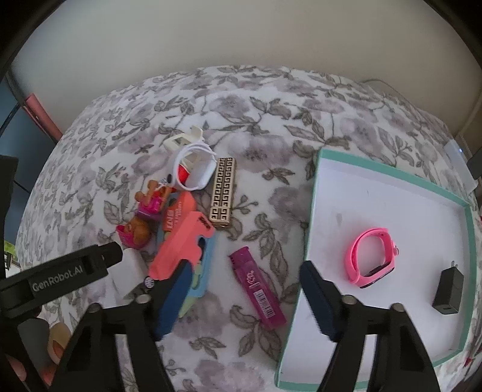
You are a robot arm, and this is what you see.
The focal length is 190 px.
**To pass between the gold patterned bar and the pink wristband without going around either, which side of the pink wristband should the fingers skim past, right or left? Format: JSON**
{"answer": "left"}

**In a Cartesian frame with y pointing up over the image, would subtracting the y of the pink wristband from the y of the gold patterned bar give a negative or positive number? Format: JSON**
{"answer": "positive"}

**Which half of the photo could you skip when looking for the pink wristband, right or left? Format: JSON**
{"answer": "left"}

